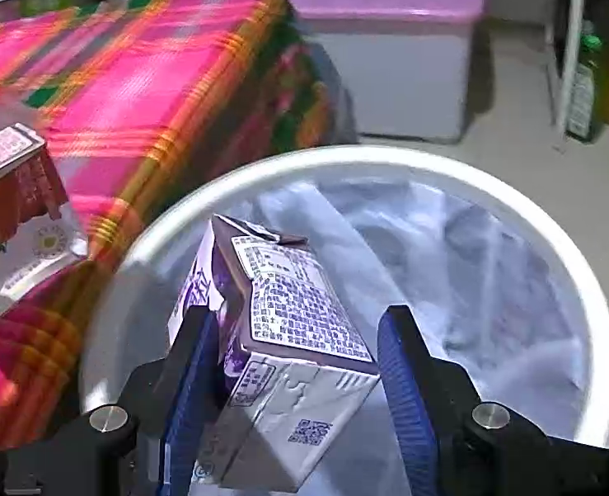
In this picture, how far from the camera is point (398, 138)? Use mm. Tell me briefly.
Answer:
In camera coordinates, point (398, 138) has a depth of 1086 mm.
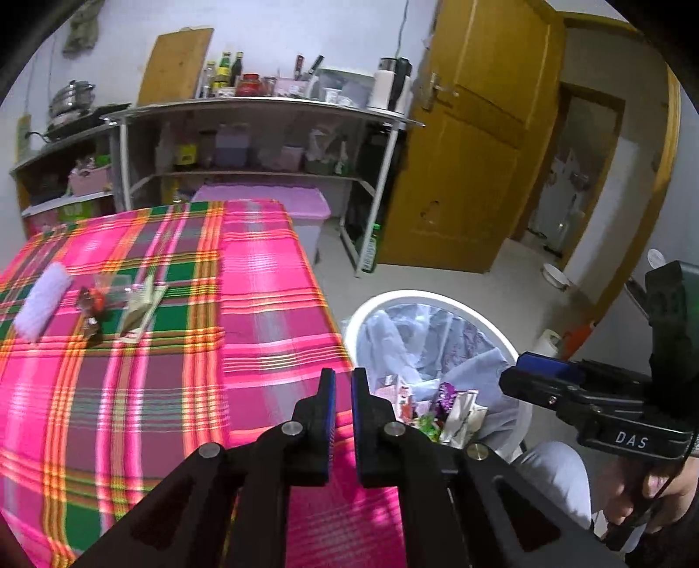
In this picture, how far from the camera is point (407, 458)? Use mm. Tell me briefly.
Answer:
In camera coordinates, point (407, 458) has a depth of 64 mm.
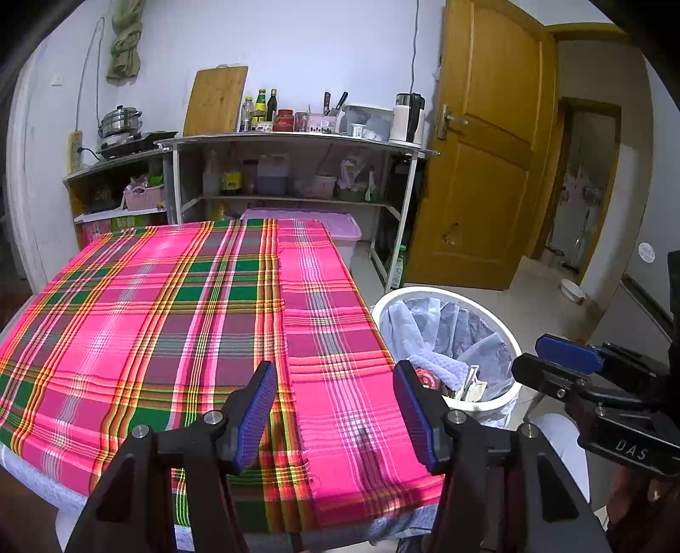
In this picture, how far from the camera is point (428, 441)? Use mm. Tell me briefly.
Answer:
In camera coordinates, point (428, 441) has a depth of 70 mm.
